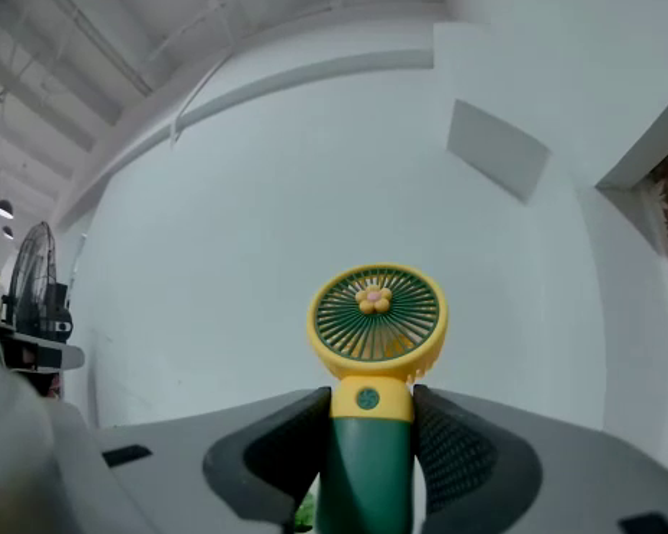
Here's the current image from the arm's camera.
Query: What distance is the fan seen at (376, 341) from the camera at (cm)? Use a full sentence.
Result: From the viewpoint of this photo, the fan seen at (376, 341) is 10.3 cm away.
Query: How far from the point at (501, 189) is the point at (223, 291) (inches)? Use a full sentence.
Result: The point at (223, 291) and the point at (501, 189) sit about 26.7 in from each other.
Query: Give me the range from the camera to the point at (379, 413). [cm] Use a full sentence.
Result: The point at (379, 413) is at a depth of 8.3 cm.
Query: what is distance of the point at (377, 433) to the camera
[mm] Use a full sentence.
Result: Measured from the camera, the point at (377, 433) is 78 mm away.
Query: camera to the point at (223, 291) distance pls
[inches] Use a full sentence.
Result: Measured from the camera, the point at (223, 291) is 20.0 in away.
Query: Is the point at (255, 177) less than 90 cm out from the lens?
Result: Yep
